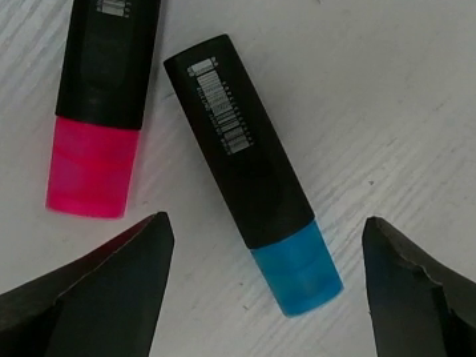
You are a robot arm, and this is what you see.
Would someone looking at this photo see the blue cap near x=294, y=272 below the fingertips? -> Yes.
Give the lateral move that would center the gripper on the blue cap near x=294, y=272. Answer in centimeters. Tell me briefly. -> 0.9 cm right, approximately.
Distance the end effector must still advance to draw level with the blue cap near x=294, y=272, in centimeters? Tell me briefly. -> 0.9 cm along the approach axis.
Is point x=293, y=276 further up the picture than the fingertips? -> No.
